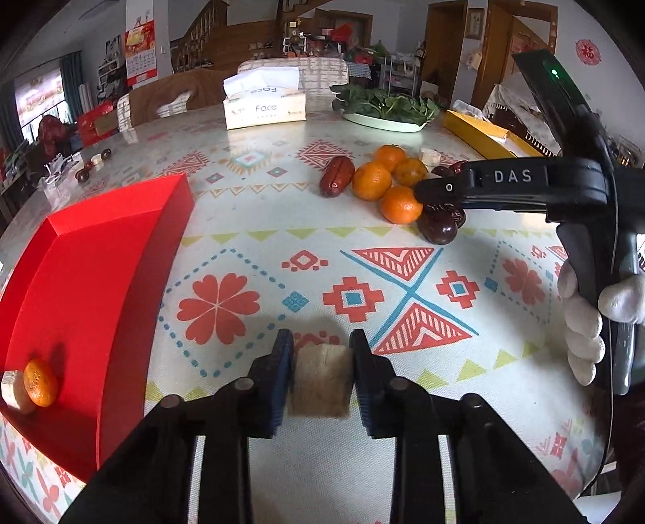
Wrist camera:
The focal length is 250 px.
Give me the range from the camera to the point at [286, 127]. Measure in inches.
13.9 in, roughly.

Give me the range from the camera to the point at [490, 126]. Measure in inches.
17.7 in, roughly.

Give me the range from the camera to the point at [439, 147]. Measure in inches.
13.7 in, roughly.

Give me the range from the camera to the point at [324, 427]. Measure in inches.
4.0 in, roughly.

